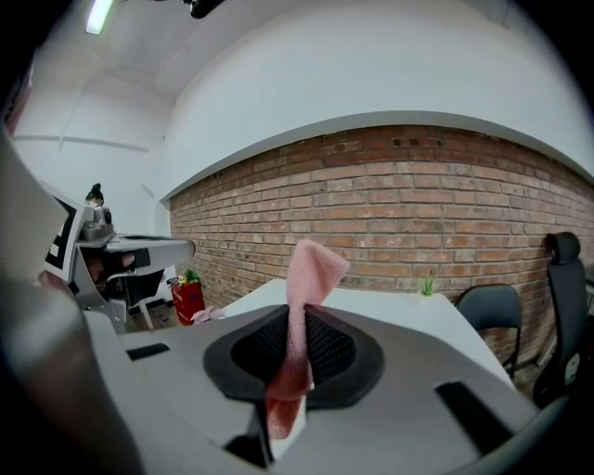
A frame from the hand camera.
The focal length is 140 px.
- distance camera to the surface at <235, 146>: 25.2 inches
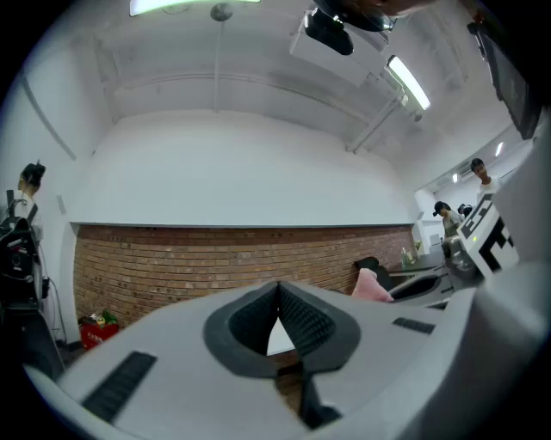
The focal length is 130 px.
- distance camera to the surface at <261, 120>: 63.0 inches
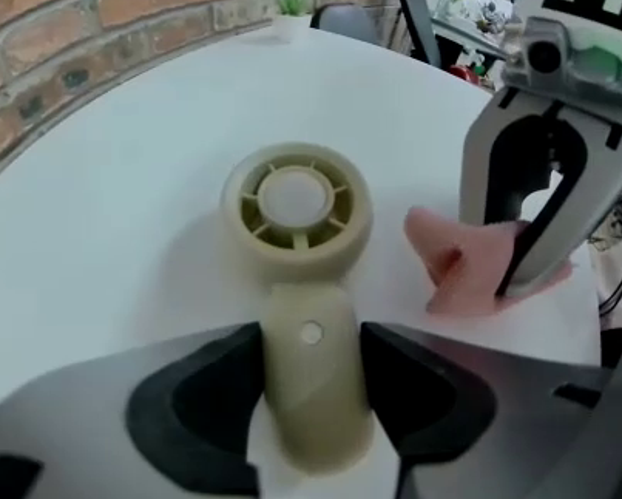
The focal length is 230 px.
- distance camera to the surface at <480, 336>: 4.9 inches
